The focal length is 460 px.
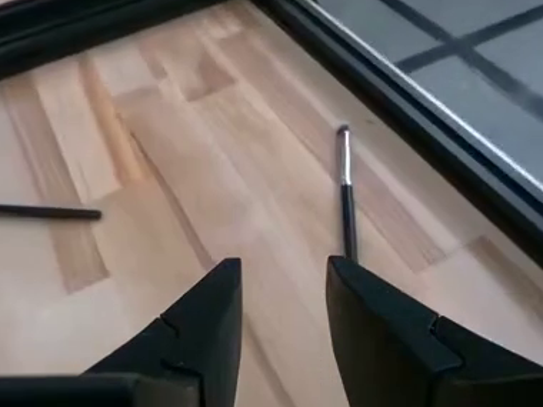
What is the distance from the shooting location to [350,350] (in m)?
0.09

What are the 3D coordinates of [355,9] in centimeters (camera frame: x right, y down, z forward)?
(34.5, -80.6, 194.0)

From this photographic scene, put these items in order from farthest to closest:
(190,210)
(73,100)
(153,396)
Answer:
(73,100)
(190,210)
(153,396)

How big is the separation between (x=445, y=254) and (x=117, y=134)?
207mm

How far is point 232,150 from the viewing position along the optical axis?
0.928 feet

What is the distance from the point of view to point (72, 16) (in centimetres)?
35.7

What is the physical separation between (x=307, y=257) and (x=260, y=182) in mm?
56

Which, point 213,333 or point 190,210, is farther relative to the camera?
point 190,210

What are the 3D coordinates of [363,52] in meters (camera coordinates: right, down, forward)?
(0.060, -0.100, 0.310)

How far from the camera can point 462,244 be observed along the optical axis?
0.778 feet

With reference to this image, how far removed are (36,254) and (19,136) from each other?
0.10 meters

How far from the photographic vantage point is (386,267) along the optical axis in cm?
23.1

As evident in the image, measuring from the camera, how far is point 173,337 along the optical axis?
2.65 inches

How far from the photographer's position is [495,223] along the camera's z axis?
24.3cm

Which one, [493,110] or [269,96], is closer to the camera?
[269,96]

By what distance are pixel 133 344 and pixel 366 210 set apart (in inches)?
7.88

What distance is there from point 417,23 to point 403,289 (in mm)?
1874

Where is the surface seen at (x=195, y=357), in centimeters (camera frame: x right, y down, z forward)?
(-1.0, 2.1, 6.2)

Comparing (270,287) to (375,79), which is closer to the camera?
(270,287)

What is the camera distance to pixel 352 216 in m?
0.25

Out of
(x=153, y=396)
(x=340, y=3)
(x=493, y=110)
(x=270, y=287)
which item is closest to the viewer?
(x=153, y=396)

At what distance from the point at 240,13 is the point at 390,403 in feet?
1.18

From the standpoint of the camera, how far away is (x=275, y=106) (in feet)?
1.00
